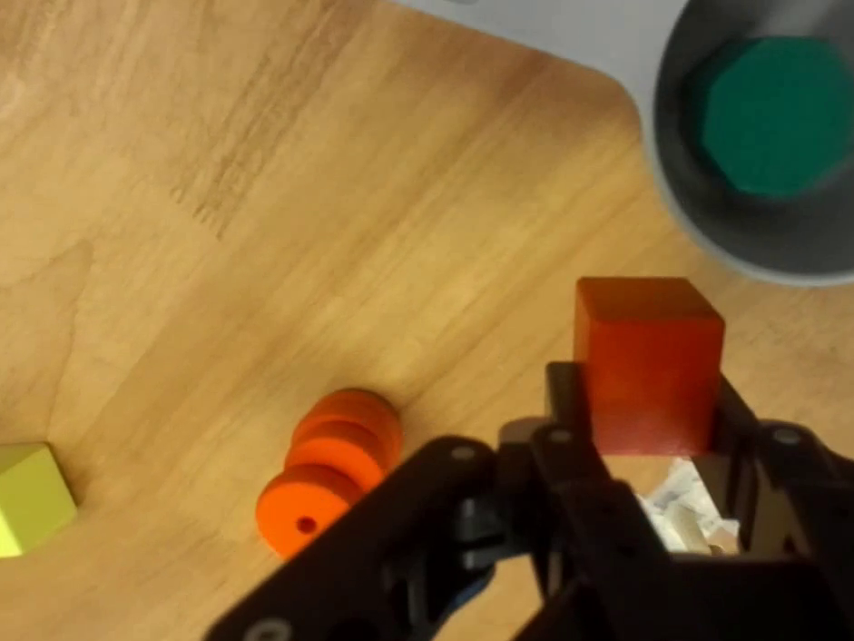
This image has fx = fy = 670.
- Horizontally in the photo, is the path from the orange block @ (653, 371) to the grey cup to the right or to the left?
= right
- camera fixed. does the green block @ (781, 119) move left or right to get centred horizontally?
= left
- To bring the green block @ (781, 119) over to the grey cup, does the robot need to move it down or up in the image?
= down
